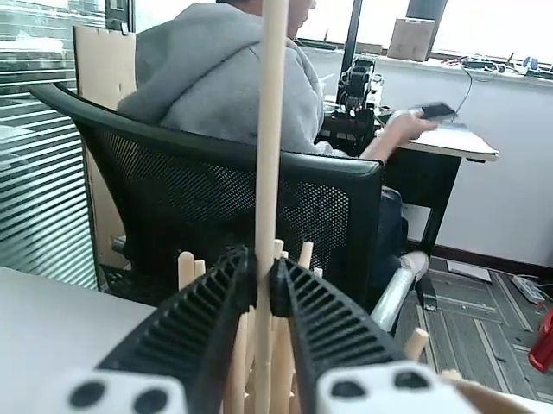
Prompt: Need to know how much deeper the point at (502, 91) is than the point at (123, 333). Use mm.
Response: The point at (502, 91) is more remote from the camera than the point at (123, 333) by 1491mm.

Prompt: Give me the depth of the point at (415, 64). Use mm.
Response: Seen from the camera, the point at (415, 64) lies at a depth of 1850mm.

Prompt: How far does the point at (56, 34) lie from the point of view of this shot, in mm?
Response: Relative to the camera, the point at (56, 34) sits at a depth of 817mm.

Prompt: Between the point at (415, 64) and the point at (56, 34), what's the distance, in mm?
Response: Going straight from the point at (415, 64) to the point at (56, 34) covers 1540mm.

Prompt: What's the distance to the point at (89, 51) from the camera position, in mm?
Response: The camera is separated from the point at (89, 51) by 848mm.

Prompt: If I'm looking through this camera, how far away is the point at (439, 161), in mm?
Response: The distance between the lens and the point at (439, 161) is 1534mm.

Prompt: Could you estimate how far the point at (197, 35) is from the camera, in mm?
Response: Looking through the camera, the point at (197, 35) is about 479mm away.

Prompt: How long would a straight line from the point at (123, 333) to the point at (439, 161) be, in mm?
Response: The segment joining the point at (123, 333) and the point at (439, 161) has a length of 1426mm.

